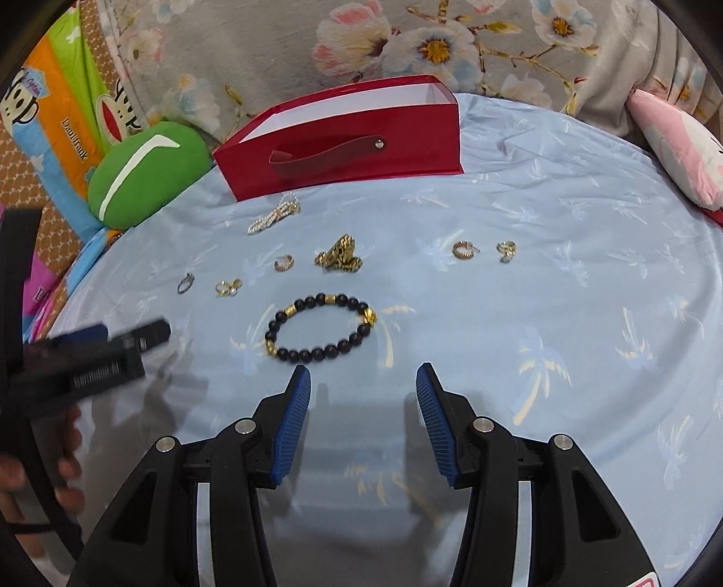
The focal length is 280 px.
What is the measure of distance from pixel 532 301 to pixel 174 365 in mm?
266

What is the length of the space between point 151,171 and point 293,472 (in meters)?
0.717

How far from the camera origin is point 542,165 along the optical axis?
0.287m

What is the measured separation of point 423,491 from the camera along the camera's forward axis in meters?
0.102

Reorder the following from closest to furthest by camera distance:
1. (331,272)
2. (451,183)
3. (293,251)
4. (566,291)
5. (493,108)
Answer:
(566,291), (331,272), (293,251), (451,183), (493,108)

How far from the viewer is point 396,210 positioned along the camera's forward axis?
265mm

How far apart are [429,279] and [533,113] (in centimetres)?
48.9

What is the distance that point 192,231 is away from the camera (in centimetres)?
34.3

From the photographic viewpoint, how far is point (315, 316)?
0.189 metres

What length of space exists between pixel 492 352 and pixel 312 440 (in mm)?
108

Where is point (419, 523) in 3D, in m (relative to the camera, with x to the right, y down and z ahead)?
(0.024, 0.095, 0.092)

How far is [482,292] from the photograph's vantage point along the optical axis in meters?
0.176

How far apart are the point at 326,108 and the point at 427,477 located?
0.582 metres

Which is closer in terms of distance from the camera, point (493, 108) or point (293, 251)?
point (293, 251)

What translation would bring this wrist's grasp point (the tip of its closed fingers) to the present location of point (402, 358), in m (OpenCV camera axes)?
(0.021, -0.006, 0.025)

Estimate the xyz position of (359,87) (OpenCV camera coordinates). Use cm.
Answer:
(-0.7, -40.4, 41.1)

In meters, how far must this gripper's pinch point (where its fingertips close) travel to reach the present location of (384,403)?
0.020

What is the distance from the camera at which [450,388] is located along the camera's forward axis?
0.136 metres

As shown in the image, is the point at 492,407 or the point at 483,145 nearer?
the point at 492,407

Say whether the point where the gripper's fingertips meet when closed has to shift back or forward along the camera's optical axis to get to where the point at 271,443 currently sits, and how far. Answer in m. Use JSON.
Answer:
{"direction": "back", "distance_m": 0.057}

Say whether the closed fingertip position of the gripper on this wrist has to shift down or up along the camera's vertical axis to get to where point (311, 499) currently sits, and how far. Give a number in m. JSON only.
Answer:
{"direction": "down", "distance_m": 0.056}

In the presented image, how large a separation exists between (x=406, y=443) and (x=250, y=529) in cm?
9.3

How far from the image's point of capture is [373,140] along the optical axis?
28.6 cm

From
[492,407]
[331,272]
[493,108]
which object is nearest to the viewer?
[492,407]

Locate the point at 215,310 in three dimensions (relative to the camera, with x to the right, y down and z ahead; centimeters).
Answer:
(-12.5, 0.6, 21.4)

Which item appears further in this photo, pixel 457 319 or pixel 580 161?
pixel 580 161

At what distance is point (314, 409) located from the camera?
0.142 metres
